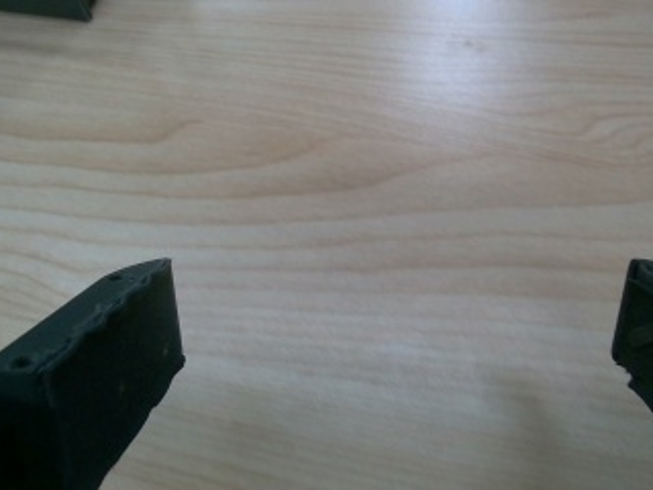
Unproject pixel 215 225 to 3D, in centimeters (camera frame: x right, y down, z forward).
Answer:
(-3.5, -0.6, 14.6)

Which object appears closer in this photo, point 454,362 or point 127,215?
point 454,362

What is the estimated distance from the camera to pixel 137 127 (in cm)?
17.1

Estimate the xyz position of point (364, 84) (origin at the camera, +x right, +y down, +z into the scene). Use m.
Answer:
(0.015, -0.064, 0.175)

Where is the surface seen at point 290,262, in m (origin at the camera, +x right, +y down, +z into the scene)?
(-0.011, 0.005, 0.137)

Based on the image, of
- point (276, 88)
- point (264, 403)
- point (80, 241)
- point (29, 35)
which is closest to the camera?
point (264, 403)

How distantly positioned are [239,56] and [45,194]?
0.301 ft

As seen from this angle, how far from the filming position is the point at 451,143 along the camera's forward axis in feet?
0.51

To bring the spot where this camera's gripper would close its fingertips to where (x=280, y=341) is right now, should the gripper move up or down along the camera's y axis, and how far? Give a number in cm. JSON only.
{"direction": "down", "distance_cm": 2.0}

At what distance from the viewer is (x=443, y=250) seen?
0.14 meters

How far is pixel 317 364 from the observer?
12.0 centimetres

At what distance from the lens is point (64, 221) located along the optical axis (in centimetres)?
15.0

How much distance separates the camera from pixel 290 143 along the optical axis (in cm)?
16.1

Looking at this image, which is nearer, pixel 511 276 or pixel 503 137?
pixel 511 276

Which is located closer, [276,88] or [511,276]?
[511,276]

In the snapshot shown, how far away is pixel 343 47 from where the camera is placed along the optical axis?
0.19 m

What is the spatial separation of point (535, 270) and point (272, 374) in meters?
0.08

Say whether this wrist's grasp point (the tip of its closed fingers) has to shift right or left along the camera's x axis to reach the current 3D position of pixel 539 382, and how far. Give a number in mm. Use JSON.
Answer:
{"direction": "right", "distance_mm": 39}

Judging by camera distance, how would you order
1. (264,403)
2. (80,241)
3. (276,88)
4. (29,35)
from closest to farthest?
(264,403)
(80,241)
(276,88)
(29,35)

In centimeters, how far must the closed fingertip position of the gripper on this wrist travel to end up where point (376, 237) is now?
2.9

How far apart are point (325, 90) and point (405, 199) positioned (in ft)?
0.20

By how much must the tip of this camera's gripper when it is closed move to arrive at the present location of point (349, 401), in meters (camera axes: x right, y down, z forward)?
(-0.011, 0.034, 0.003)

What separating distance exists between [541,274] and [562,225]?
2.0cm

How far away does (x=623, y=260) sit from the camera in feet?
0.42

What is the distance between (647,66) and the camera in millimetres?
171

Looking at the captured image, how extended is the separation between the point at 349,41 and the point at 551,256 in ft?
0.40

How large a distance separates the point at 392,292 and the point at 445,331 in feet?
0.06
